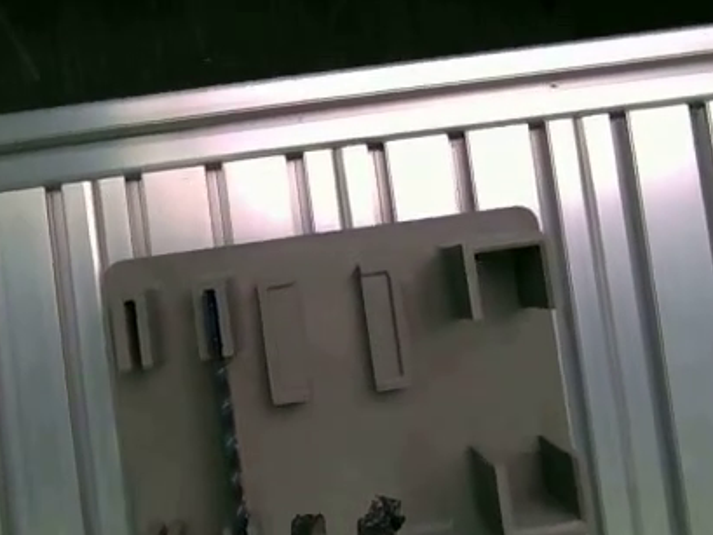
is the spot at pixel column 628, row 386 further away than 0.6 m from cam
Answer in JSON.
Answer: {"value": false}
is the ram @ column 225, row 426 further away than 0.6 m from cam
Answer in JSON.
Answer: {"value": false}
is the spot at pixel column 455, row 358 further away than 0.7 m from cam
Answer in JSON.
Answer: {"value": false}
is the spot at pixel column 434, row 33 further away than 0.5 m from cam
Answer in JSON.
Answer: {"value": true}
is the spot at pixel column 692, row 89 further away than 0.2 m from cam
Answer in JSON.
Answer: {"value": true}
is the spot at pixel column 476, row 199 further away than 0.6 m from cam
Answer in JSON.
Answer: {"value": false}
